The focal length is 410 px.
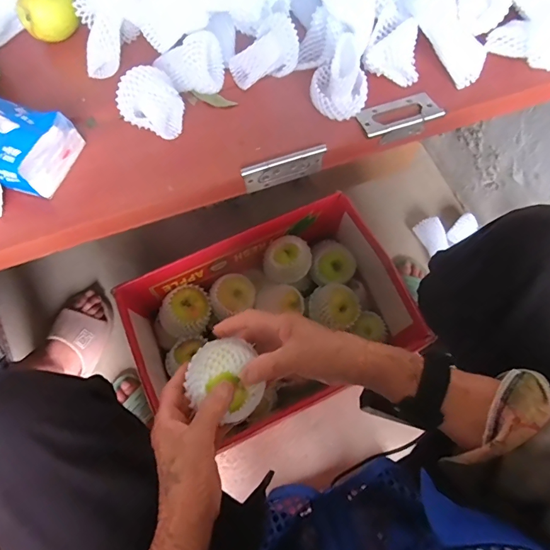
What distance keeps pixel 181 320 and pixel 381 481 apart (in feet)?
1.253

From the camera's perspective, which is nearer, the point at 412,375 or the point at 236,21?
the point at 412,375

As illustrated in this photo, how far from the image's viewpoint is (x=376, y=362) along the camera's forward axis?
358 mm

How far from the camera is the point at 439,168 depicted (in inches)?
35.60

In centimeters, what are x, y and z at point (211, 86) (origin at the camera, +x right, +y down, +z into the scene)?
(-7.7, -22.9, 47.9)

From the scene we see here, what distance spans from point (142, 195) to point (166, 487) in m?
0.299

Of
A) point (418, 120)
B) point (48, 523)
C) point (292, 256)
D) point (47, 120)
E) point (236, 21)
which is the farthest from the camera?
point (292, 256)

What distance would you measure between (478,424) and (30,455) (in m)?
0.353

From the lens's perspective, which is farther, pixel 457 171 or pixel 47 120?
pixel 457 171

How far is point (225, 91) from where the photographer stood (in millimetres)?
504

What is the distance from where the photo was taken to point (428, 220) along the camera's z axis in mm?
823

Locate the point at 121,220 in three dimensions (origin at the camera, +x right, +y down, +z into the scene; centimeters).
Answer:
(-17.5, -6.2, 45.5)

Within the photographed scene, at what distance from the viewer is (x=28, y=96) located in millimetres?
519

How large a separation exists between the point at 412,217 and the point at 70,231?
0.691 meters

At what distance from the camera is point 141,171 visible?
1.528ft

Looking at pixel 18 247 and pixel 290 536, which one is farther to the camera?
pixel 18 247

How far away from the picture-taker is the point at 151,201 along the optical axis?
45.5cm

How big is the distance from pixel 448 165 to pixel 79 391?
815 millimetres

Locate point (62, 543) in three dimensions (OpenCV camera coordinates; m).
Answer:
(-0.161, 0.203, 0.314)

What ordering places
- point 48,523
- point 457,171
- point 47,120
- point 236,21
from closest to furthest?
point 48,523 < point 47,120 < point 236,21 < point 457,171

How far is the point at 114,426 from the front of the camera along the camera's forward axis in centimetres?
38.8

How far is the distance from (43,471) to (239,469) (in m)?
0.461

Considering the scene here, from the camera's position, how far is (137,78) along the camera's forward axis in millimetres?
429
